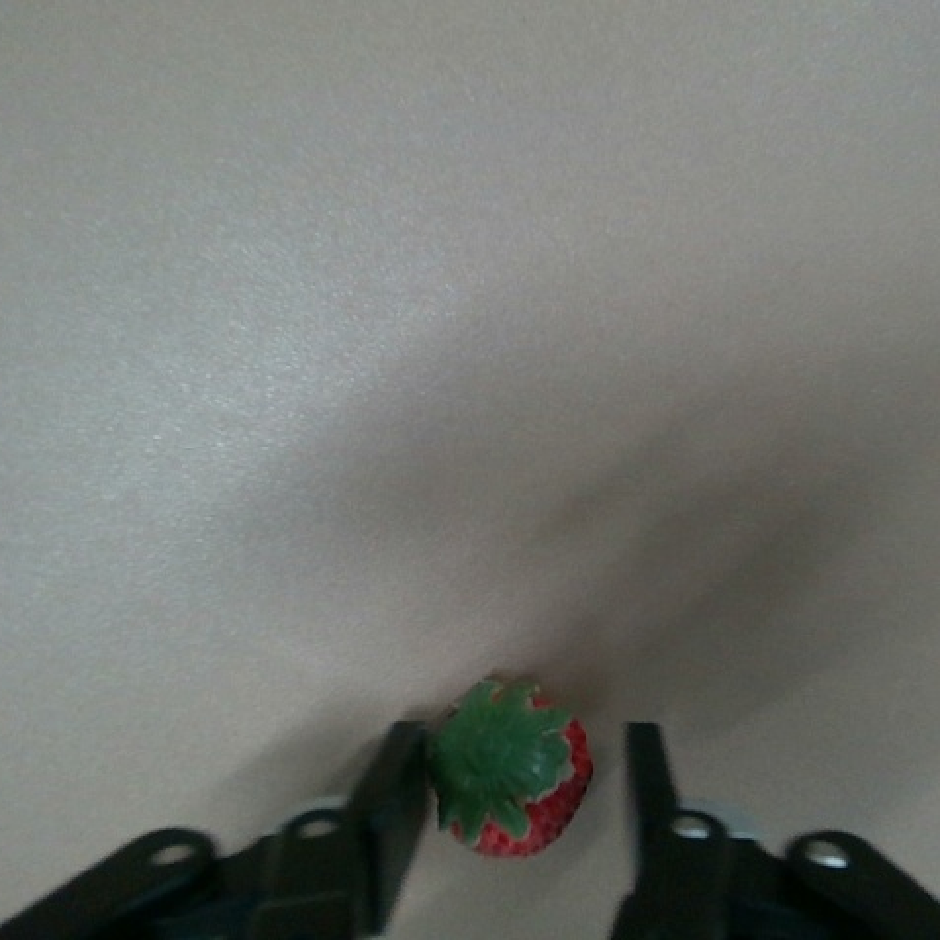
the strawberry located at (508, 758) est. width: 3 cm
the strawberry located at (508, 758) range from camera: 14 cm
